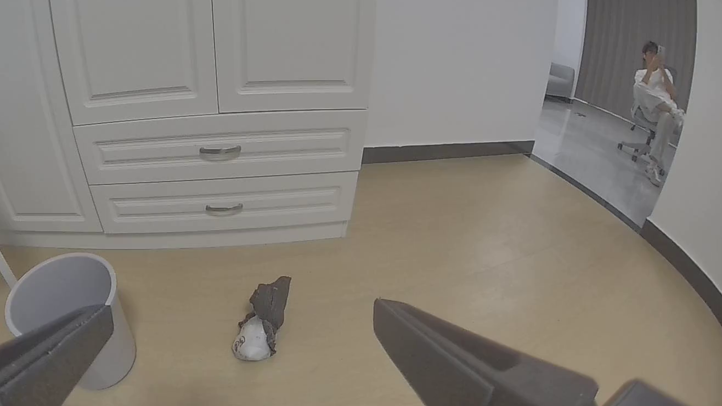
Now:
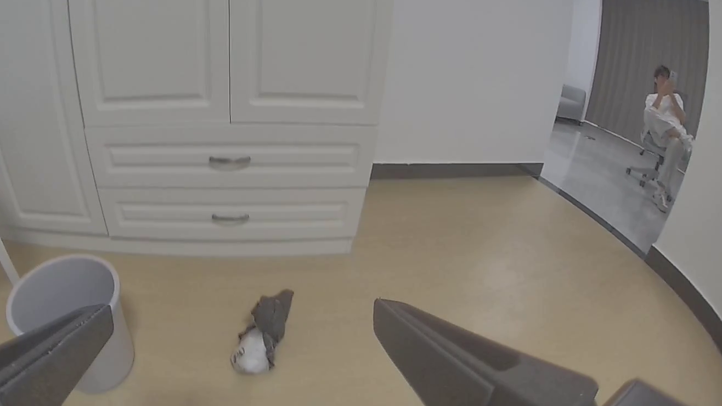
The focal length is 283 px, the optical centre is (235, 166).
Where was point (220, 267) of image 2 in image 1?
[217, 258]
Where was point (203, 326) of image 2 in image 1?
[202, 317]
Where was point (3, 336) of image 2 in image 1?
[2, 337]
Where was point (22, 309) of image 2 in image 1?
[21, 311]
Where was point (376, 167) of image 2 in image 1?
[367, 150]
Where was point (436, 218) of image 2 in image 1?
[429, 199]
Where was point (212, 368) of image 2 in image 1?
[214, 358]
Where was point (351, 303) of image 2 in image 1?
[349, 287]
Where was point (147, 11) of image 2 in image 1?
[130, 5]
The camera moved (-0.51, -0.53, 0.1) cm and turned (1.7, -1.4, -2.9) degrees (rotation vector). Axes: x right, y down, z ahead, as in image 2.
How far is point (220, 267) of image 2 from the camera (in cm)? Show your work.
In image 1: (217, 258)
Lens distortion: small
Without the rotation = (217, 258) rotated by (-1.7, 1.4, 2.9) degrees = (219, 266)
Disparity in x = 219 - 220 = -1 px, too small to triangulate
Depth by eye ≈ 86.1 cm
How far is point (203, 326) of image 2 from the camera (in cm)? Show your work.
In image 1: (202, 317)
Lens distortion: too large to triangulate
Depth by eye ≈ 66.0 cm
